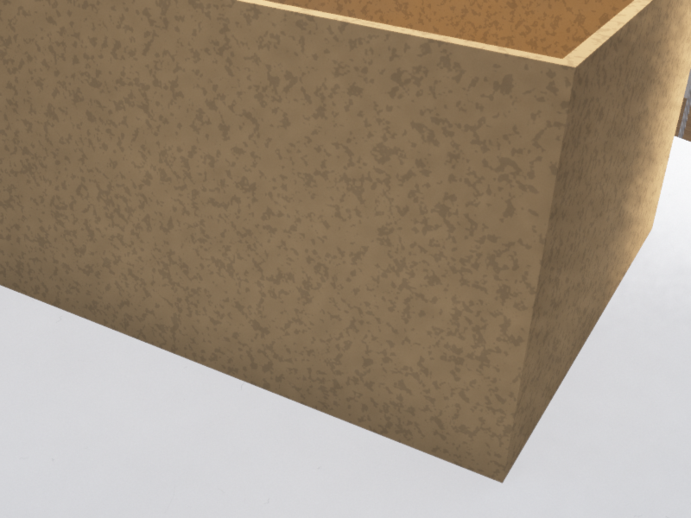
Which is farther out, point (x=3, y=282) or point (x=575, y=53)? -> point (x=3, y=282)
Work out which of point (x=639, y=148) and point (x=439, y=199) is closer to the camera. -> point (x=439, y=199)
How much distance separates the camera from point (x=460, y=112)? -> approximately 31.0 cm
